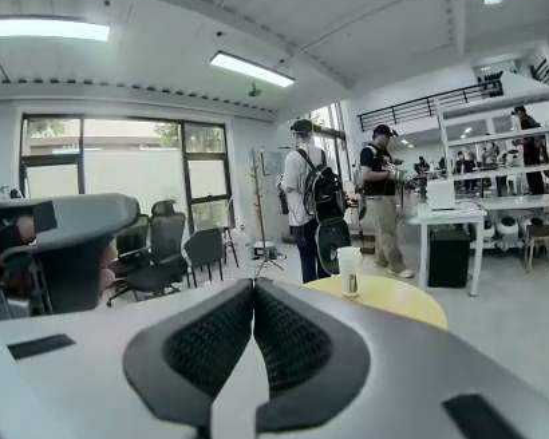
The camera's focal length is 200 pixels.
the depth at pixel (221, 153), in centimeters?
377.1 cm

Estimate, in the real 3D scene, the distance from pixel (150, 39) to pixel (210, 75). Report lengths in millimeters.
1078 mm

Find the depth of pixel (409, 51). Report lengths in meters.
2.059 m

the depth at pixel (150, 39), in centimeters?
132.6 cm

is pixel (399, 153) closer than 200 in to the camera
nope

